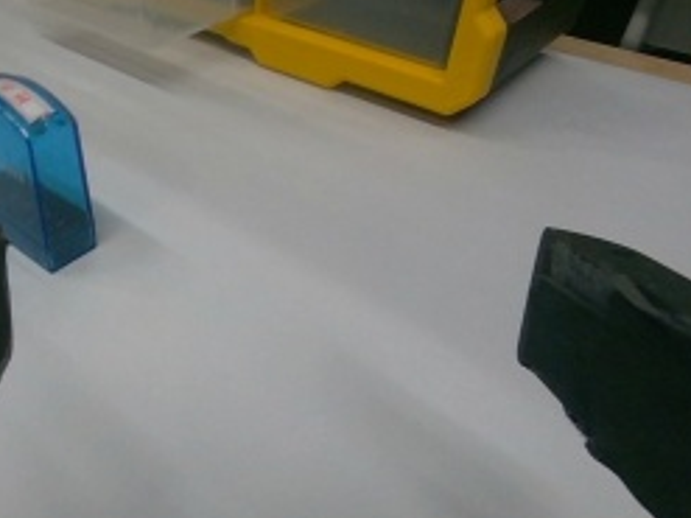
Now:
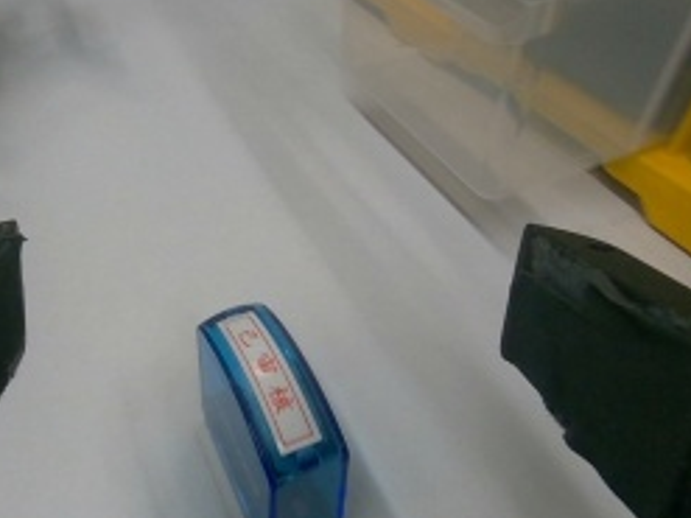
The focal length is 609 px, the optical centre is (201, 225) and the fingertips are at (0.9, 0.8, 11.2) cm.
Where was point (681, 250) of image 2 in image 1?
[283, 74]
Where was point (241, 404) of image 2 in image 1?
out of view
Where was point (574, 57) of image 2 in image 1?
out of view
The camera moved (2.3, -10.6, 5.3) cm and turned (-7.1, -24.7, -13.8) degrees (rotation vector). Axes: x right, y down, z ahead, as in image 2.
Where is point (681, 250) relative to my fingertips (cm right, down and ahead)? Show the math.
In image 1: (283, 74)
Lens distortion: small
Without the rotation = (283, 74) rotated by (7.1, 24.7, 13.8) degrees = (652, 19)
Disparity in y = 19 - 250 = -231 px
Pixels from centre = 19 - 225 = -206 px
Depth = (focal length * move down - pixels from centre * move ahead) / disparity = (609 * (-10.6) - (-206) * 5.3) / (-231) = (-6455.4 - (-1091.8)) / (-231) = -5363.6 / (-231) = 23.2 cm
Right of the camera ~ 18.5 cm
Down from the camera ~ 1.0 cm
Offset = (right, down, depth) - fingertips = (18.5, 1.0, 23.2) - (0.9, 0.8, 11.2) = (17.6, 0.2, 12.0) cm
Is that point where the fingertips would close? no
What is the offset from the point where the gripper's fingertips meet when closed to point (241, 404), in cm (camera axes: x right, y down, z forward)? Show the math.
In image 1: out of view, so can't triangulate
Depth ~ 13.8 cm
Right of the camera = (x - centre x) * depth / focal length = (241 - 201) * 13.8 / 609 = 0.9 cm
Down from the camera = (y - centre y) * depth / focal length = (404 - 225) * 13.8 / 609 = 4.1 cm
Offset = (right, down, depth) - fingertips = (0.9, 4.1, 13.8) - (0.9, 0.8, 11.2) = (0.0, 3.3, 2.6) cm
Is that point where the fingertips would close? no
